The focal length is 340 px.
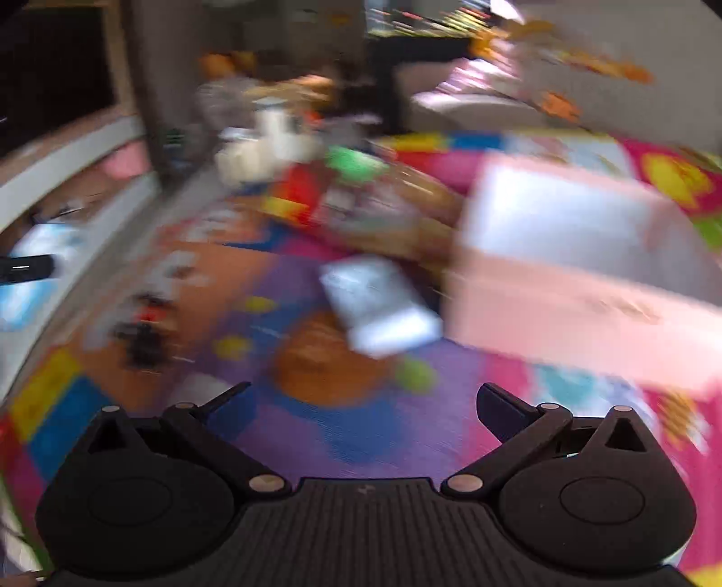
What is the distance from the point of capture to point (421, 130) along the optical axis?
5.228ft

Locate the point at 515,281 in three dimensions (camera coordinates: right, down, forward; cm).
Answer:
(7.6, -1.2, 15.9)

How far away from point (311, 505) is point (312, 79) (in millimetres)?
2739

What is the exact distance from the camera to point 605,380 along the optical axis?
0.17 metres

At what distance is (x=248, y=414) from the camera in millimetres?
113

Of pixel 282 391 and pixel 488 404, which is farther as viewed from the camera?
pixel 282 391

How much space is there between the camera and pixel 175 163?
8.376ft

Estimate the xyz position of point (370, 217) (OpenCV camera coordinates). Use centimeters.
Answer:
(0.3, -7.0, 26.1)

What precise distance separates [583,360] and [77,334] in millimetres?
429

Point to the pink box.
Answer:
[578,271]

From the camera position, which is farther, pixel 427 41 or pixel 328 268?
pixel 427 41

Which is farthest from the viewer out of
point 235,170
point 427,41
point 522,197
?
point 427,41

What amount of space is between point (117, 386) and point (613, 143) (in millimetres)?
686

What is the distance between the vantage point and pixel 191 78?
2.63 m

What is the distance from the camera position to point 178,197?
0.83m

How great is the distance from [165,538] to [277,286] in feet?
0.79

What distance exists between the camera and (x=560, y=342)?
0.17 m

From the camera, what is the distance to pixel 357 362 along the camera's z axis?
0.666ft
